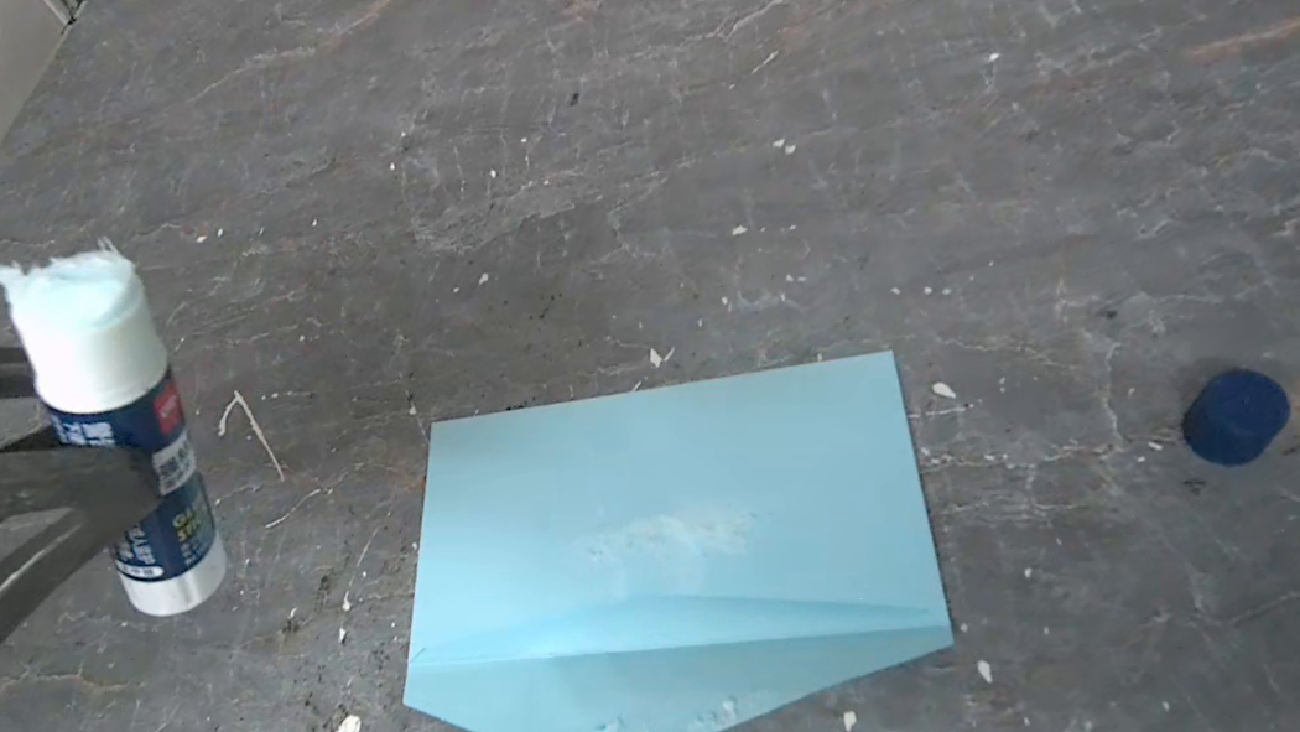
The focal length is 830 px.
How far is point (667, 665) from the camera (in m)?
0.323
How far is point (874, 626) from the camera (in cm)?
30.8
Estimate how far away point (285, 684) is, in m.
0.379
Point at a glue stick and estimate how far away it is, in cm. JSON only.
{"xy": [78, 305], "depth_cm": 16.2}
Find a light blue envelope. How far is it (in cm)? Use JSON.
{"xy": [681, 562], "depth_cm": 34.3}
